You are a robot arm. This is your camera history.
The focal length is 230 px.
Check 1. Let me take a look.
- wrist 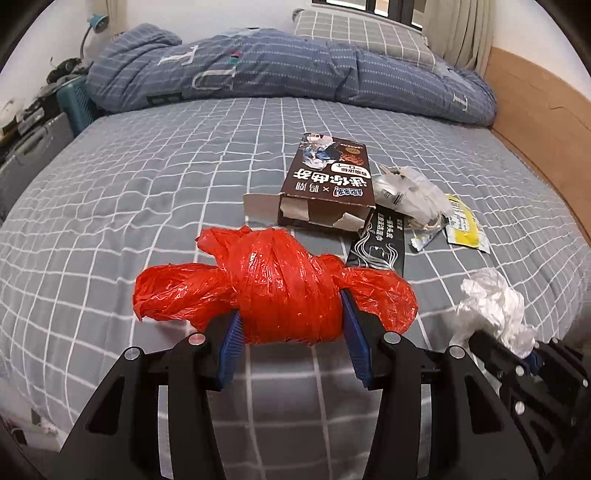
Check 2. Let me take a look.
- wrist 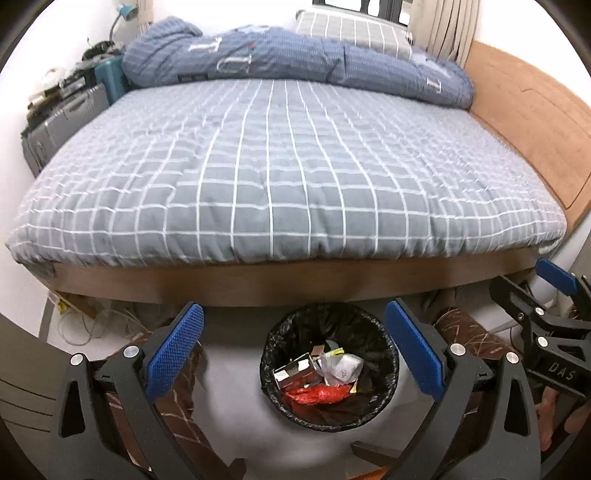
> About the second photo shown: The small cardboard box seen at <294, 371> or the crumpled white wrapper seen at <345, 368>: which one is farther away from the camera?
the crumpled white wrapper
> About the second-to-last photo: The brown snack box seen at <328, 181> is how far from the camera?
21.8cm
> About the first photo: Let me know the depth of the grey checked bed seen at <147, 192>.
26.4cm
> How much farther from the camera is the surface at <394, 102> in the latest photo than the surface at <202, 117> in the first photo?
26.2cm
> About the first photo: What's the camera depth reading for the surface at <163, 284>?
9.6cm
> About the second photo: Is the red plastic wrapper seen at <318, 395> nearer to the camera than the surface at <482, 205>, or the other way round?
the surface at <482, 205>
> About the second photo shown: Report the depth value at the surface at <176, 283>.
37.2cm
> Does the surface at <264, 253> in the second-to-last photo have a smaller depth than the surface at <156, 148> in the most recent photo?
yes
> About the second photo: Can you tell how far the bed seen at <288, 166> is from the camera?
32.8cm
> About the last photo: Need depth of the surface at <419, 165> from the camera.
38.6cm
